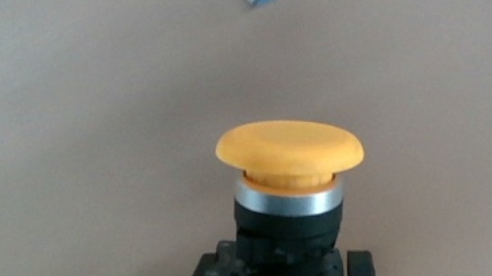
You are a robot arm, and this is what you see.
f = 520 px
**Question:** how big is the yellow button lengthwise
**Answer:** ~0.041 m

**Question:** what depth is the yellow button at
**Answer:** ~0.139 m

